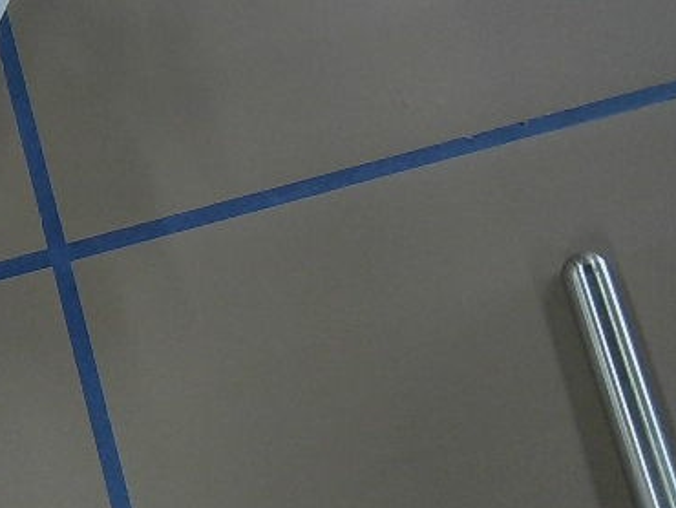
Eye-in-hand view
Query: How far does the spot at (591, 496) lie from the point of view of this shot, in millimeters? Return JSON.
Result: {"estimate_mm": 465}
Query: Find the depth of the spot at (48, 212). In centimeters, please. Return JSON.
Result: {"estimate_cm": 44.5}
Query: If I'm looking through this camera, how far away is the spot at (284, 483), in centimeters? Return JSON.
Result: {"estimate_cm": 44.4}
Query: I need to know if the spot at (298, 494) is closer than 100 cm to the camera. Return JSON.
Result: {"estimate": true}
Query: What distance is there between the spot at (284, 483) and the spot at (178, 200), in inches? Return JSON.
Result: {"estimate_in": 6.3}
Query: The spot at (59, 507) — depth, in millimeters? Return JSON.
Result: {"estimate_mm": 427}
